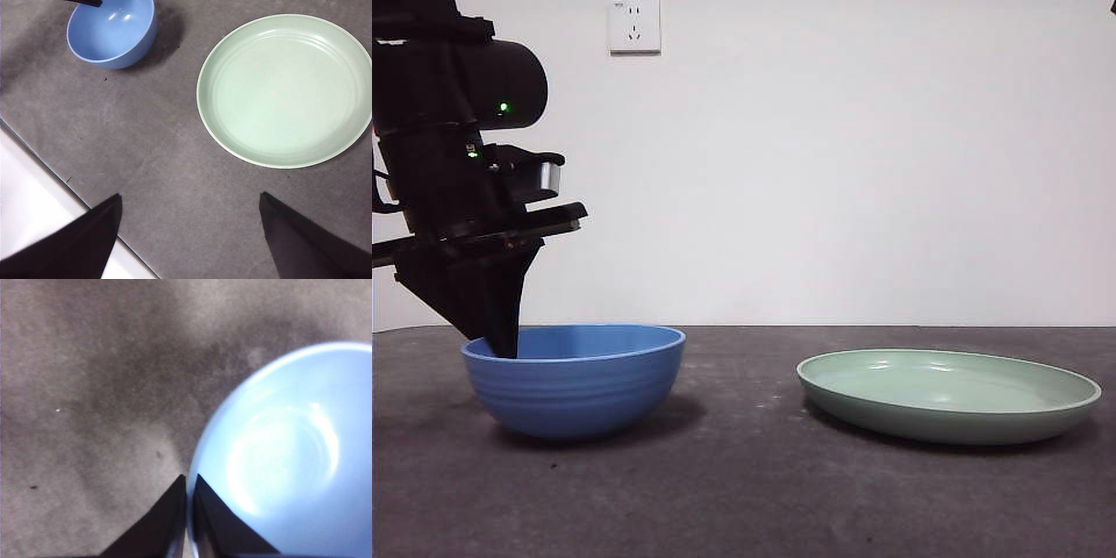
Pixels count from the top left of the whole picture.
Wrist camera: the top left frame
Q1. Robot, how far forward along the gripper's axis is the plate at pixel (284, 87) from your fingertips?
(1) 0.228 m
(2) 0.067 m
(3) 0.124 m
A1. (1)

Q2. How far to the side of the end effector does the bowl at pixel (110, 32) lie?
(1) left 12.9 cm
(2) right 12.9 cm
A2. (1)

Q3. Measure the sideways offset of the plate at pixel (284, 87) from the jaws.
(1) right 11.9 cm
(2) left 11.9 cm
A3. (1)

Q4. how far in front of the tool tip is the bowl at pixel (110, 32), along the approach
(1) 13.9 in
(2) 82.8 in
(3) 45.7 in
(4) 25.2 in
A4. (1)

